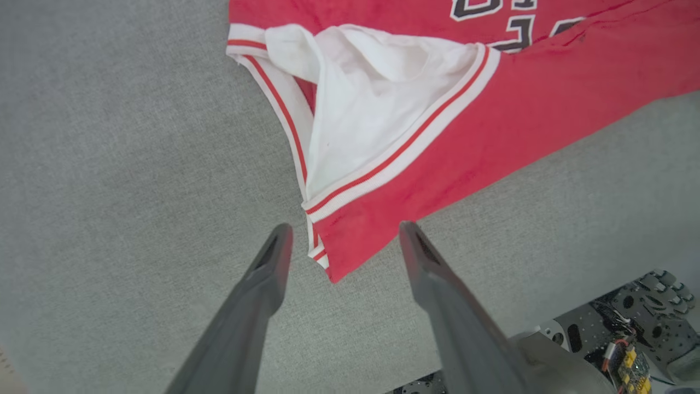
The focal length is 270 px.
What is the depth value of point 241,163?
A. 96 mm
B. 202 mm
B
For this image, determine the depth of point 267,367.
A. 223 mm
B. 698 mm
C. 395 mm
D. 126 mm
A
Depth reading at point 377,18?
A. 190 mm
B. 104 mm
A
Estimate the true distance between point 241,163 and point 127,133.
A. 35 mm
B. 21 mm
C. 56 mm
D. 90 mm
D
